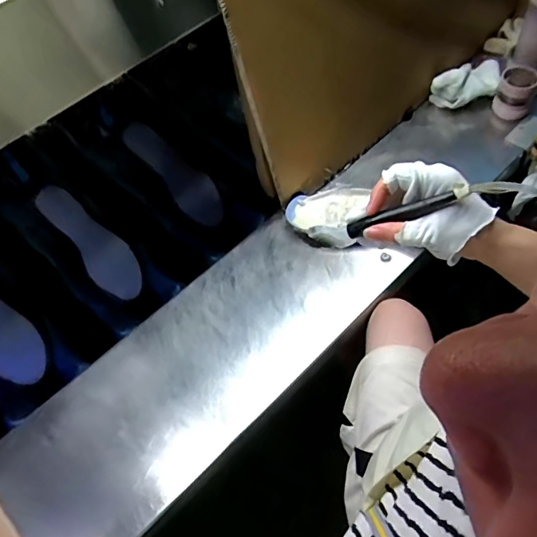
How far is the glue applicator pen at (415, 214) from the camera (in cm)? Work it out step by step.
Edges: (346, 231), (471, 192)
Physical size across the view: about 11.6 cm
Size in pixels = sqrt((471 - 346)^2 + (231 - 192)^2) = 131 px
Focal length: about 460 px
Depth = focal length * physical size / size in pixels = 460 * 11.6 / 131 = 40.7 cm
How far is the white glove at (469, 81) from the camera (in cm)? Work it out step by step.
Edges: (429, 97), (500, 72)
Physical size across the view: about 13.9 cm
Size in pixels = sqrt((500 - 429)^2 + (97 - 72)^2) = 75 px
Depth = focal length * physical size / size in pixels = 460 * 13.9 / 75 = 85.3 cm
